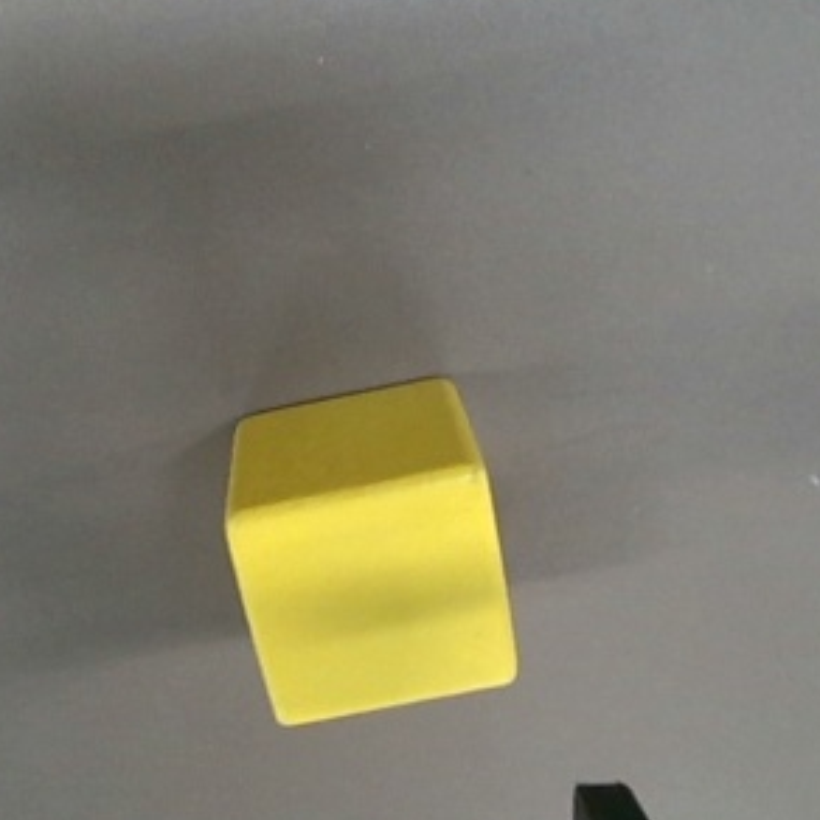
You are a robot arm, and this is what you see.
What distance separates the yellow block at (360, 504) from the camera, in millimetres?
195
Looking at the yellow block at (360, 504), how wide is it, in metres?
0.048
